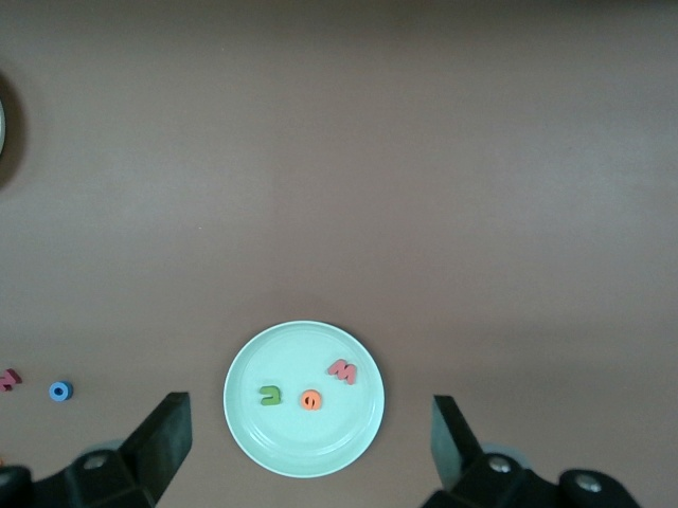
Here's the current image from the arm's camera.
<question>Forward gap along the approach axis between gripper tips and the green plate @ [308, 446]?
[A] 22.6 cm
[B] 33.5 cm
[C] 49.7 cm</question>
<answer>[B]</answer>
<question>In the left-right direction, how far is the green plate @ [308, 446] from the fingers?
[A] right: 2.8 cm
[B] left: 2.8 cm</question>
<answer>[B]</answer>
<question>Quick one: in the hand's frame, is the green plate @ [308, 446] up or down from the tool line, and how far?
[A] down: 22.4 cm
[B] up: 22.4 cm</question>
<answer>[A]</answer>
